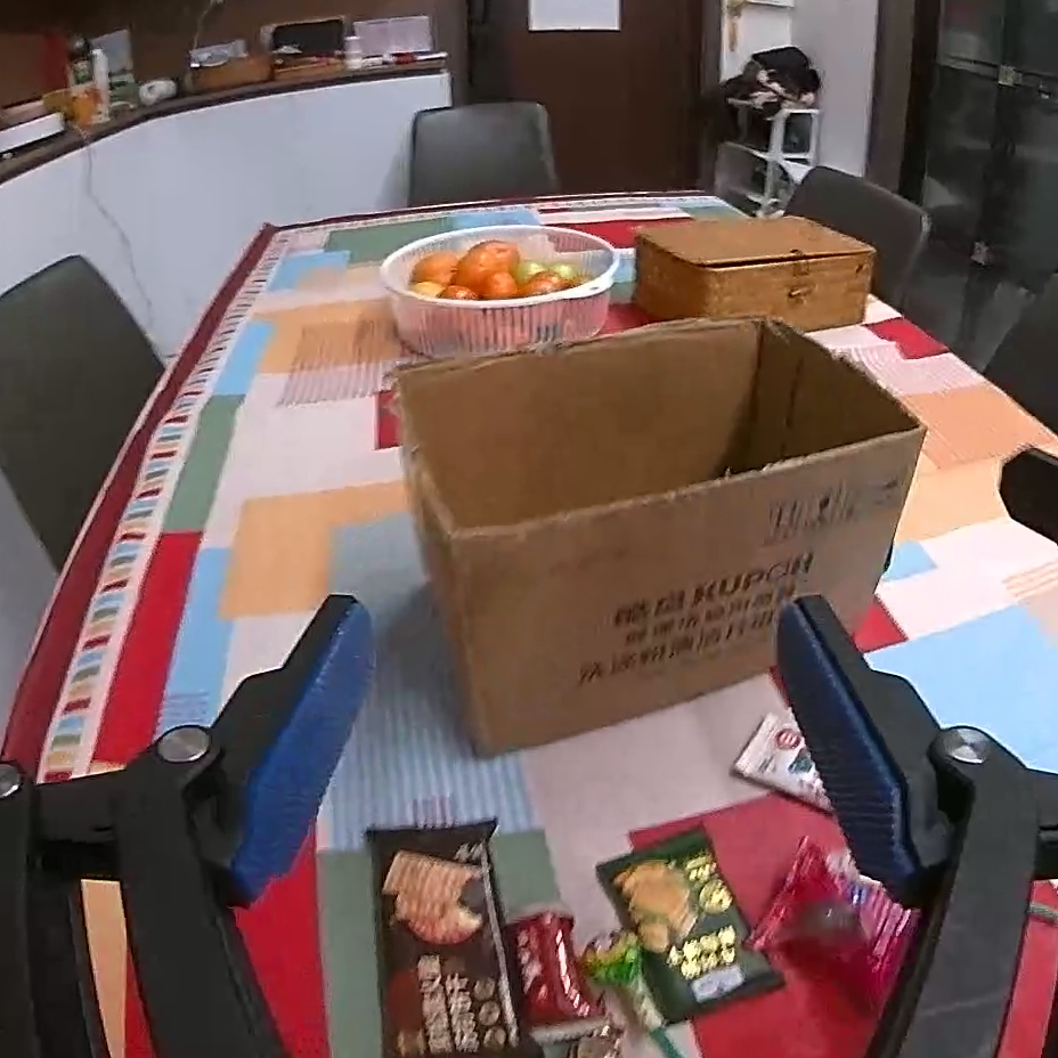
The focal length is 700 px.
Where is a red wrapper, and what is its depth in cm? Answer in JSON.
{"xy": [829, 920], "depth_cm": 22.5}
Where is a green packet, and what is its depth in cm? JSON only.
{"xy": [689, 926], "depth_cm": 24.2}
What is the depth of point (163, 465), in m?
0.535
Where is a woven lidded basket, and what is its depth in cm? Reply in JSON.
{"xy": [755, 283], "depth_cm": 70.7}
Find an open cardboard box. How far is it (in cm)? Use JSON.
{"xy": [651, 515], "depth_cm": 27.3}
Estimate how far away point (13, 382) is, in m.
0.666
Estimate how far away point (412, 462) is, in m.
0.299
